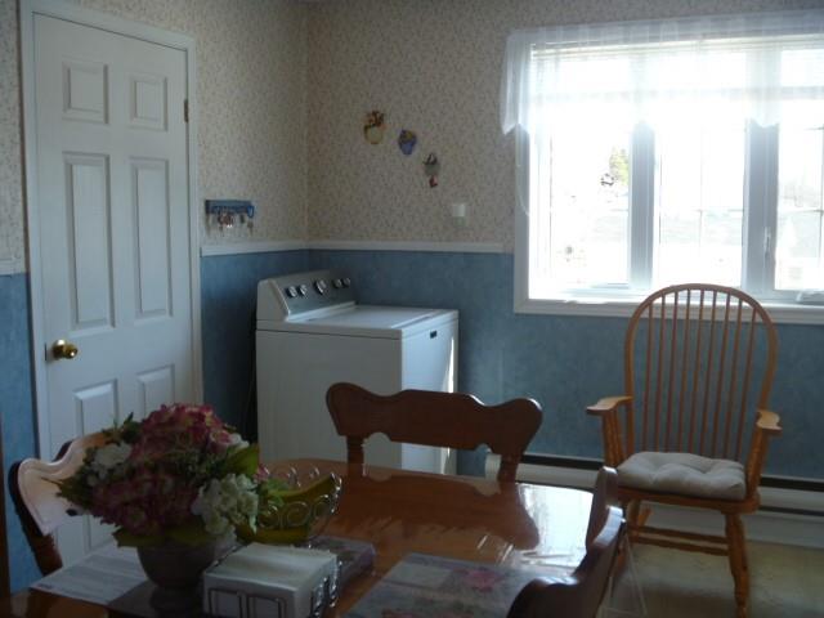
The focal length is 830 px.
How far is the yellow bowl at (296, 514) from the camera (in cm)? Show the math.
Edge pixels: (237, 530), (337, 502)
True size: about 19.8 cm
Apparent size = sqrt((337 - 237)^2 + (530 - 502)^2) = 104 px
Depth = focal length * true size / apparent size = 830 * 19.8 / 104 = 158.0 cm
